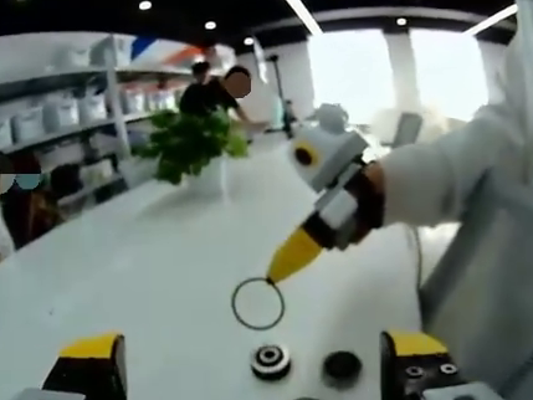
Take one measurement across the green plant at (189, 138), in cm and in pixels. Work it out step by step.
Real size: about 29.8 cm
Opposite edges: (146, 157), (230, 122)
Size in pixels = sqrt((230 - 146)^2 + (157 - 122)^2) = 91 px
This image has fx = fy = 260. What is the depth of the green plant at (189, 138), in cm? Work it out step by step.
Depth = focal length * real size / size in pixels = 260 * 29.8 / 91 = 85.1 cm
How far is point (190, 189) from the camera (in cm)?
103.1
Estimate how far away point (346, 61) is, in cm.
416.0
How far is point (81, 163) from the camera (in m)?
2.36
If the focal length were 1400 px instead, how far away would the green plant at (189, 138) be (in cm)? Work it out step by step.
Depth = focal length * real size / size in pixels = 1400 * 29.8 / 91 = 458.5 cm
